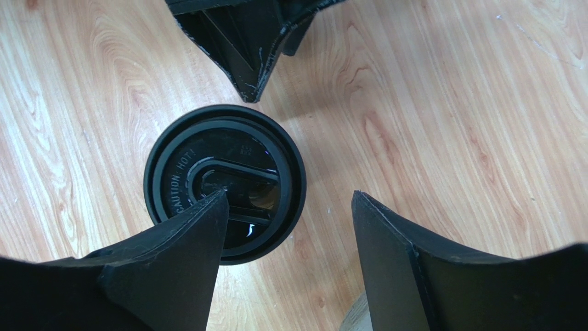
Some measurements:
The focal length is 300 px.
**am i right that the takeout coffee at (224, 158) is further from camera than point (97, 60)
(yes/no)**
no

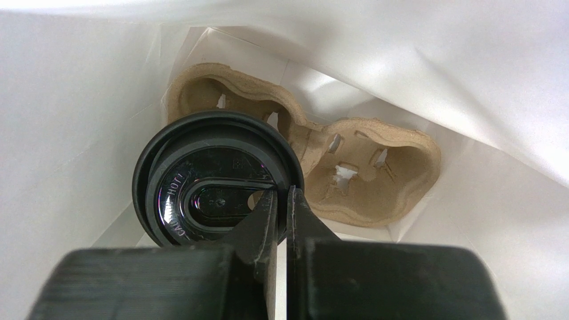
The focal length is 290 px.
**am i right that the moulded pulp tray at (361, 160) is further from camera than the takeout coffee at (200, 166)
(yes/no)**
yes

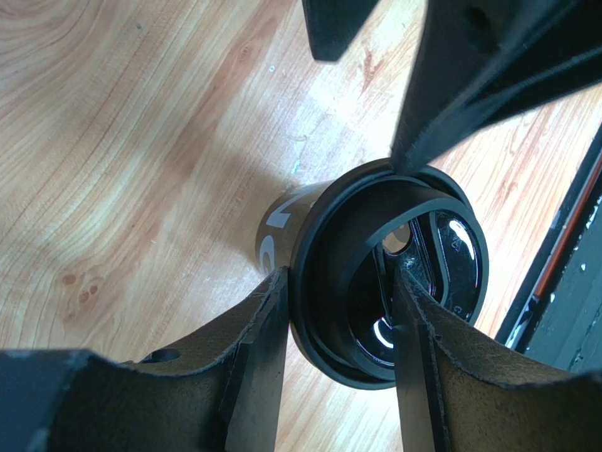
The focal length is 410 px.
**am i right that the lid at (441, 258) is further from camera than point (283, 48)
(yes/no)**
no

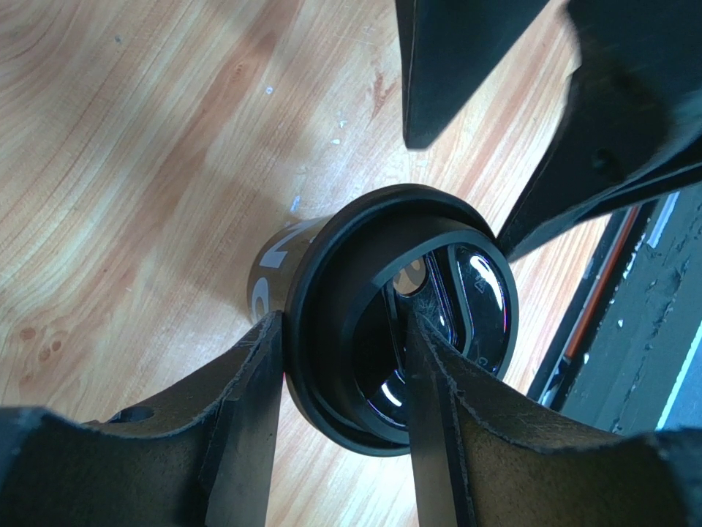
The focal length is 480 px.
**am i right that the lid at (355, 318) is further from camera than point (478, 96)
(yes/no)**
no

